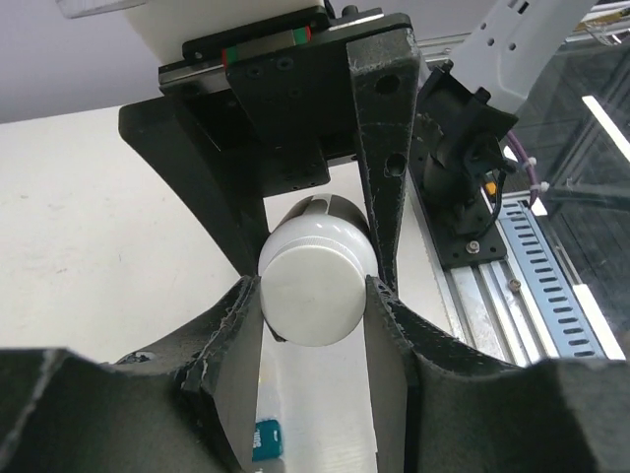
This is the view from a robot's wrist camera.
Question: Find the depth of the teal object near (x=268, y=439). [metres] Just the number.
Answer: 0.309

